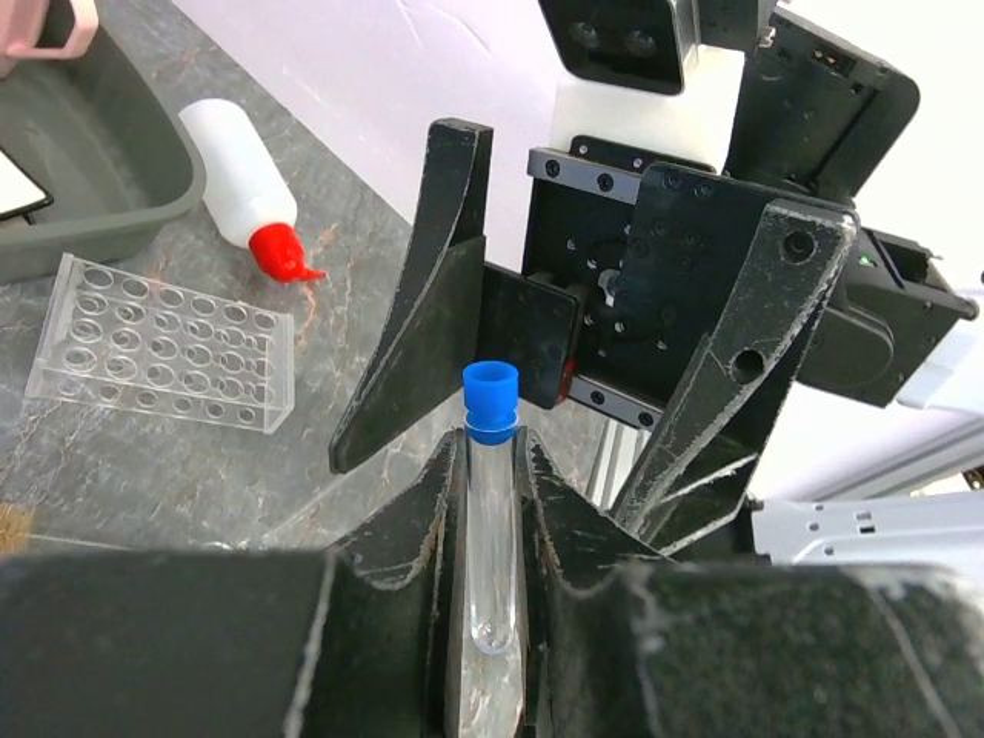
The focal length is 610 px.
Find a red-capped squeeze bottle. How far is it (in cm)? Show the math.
Location: (251, 203)
Opposite edges: (196, 101), (291, 280)
Apparent size = √((291 - 196)² + (280 - 101)²) = 203 px
Real size ≈ 15.1 cm
Depth = focal length × real size / apparent size = 610 × 15.1 / 203 = 45.4 cm
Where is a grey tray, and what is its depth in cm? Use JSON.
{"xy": [86, 123], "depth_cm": 42.5}
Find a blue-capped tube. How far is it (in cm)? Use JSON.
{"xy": [489, 380], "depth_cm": 13.3}
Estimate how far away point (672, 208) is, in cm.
17.6
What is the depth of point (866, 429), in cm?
67.0
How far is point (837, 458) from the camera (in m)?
0.701
